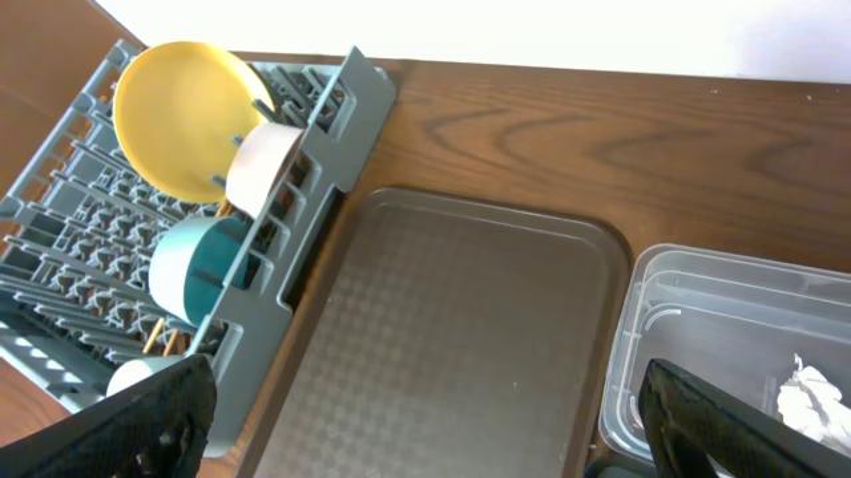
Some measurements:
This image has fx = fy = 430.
Wrist image vertical direction from the tool axis for the white tissue - down
the white tissue ahead of fingertips along the approach axis - 143 mm
the white tissue horizontal side vs hand - right
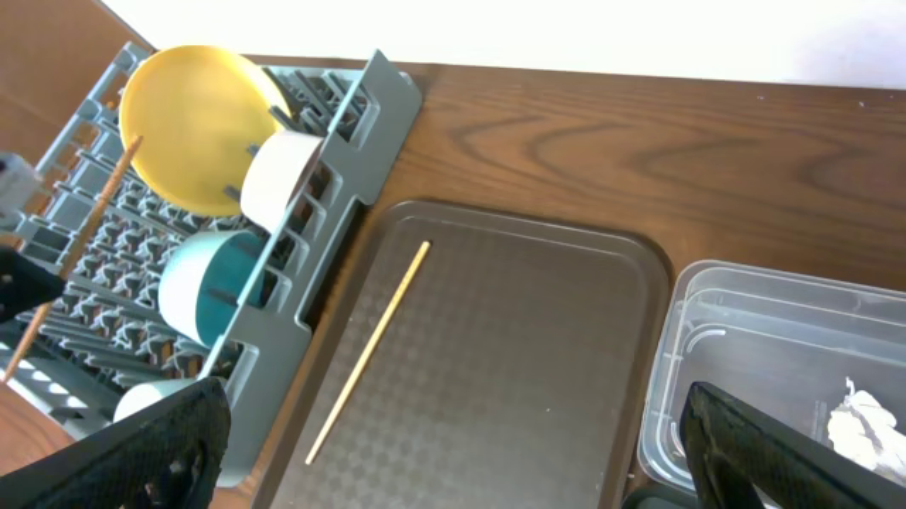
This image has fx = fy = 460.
Wrist image vertical direction from the tool axis for the white tissue - down
the white tissue ahead of fingertips along the approach axis - 143 mm
the white tissue horizontal side vs hand - right
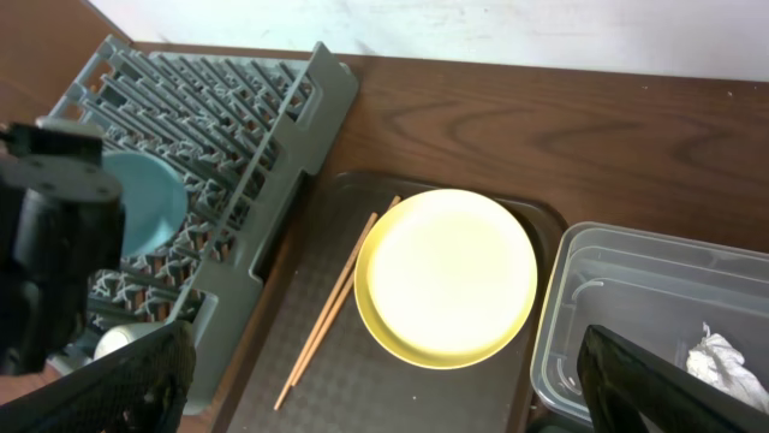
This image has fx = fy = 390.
Wrist image vertical direction from the tool axis for the white tissue - down
the plate @ <447, 262> ahead of fingertips along the approach axis - 284 mm
the white tissue horizontal side vs hand - right
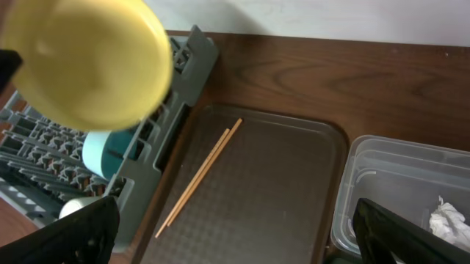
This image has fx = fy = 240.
Wrist image vertical direction from the tool axis for the white tissue - down
the white tissue ahead of fingertips along the approach axis - 142 mm
the white tissue horizontal side vs hand - right
